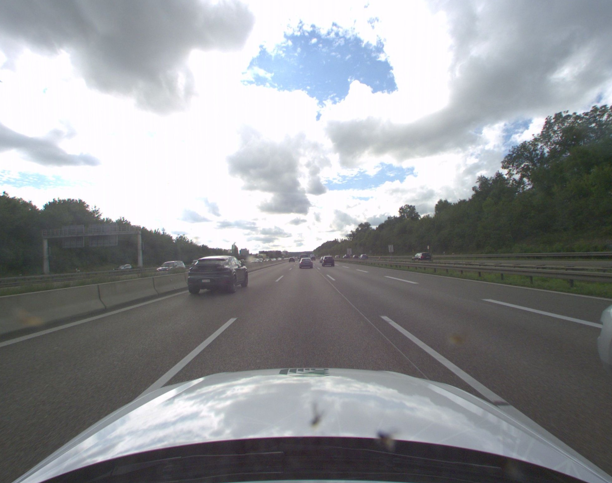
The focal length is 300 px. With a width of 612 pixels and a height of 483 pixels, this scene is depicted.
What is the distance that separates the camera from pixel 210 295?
41.1 feet

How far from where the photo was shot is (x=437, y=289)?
1222 cm

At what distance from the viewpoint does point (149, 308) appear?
31.3ft

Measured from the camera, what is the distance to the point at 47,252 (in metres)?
52.8

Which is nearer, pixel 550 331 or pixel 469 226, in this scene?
pixel 550 331

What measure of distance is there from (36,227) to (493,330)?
76.3 meters

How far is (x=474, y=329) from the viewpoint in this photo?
5.81 meters

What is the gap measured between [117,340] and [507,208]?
50.2 m

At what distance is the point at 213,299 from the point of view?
10.9 meters

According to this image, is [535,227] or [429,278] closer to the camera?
[429,278]

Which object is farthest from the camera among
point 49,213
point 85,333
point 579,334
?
point 49,213

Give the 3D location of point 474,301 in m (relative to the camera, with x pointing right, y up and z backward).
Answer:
(5.05, -1.78, -9.03)

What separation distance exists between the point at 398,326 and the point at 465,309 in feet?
9.17

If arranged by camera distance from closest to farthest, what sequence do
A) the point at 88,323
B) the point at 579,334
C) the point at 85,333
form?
1. the point at 579,334
2. the point at 85,333
3. the point at 88,323

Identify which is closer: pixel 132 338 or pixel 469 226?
pixel 132 338

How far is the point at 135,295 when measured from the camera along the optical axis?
1130 cm

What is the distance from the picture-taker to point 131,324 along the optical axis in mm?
7086

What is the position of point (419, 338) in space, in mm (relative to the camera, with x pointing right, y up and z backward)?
(2003, -1689, -5263)

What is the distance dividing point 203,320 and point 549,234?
40.3 metres

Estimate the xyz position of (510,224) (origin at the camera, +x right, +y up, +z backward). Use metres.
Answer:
(27.63, 2.24, -41.32)

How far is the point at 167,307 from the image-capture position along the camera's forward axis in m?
9.63

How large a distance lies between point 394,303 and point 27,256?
2563 inches

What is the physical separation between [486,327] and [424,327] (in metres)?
1.19
